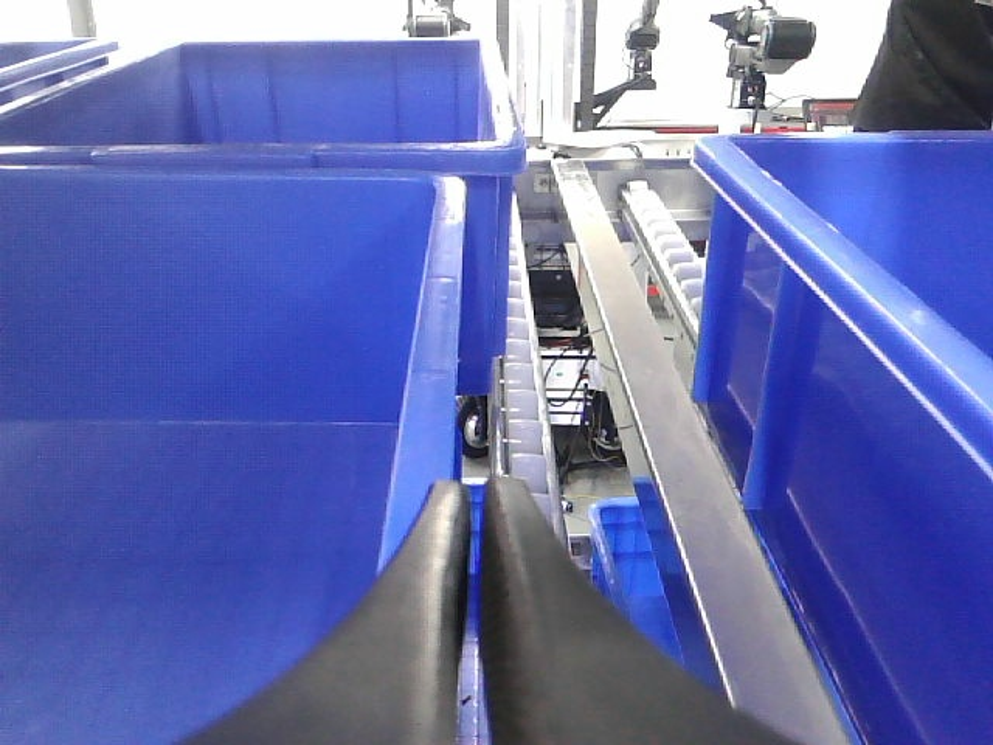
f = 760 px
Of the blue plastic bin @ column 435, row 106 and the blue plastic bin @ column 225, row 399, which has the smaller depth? the blue plastic bin @ column 225, row 399
